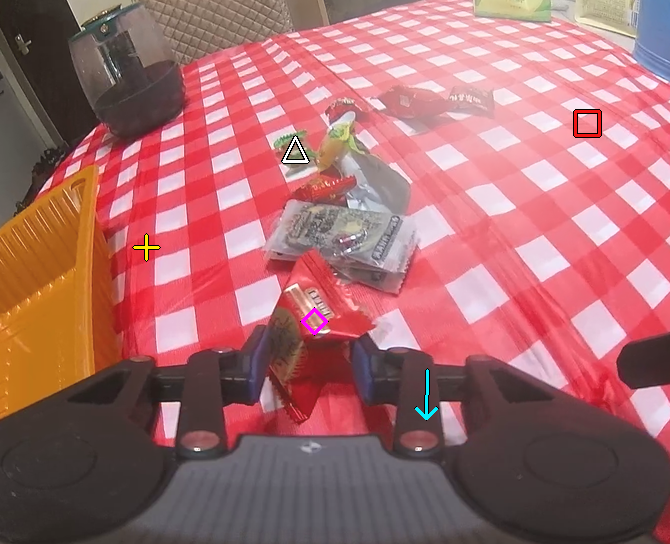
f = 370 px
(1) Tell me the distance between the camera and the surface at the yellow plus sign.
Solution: 26.7 cm
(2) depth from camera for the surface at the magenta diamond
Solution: 14.4 cm
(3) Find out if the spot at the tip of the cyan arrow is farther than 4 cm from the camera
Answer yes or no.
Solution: yes
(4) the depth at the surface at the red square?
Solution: 26.4 cm
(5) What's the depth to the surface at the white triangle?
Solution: 29.1 cm
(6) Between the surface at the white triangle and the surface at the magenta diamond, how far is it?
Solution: 19.0 cm
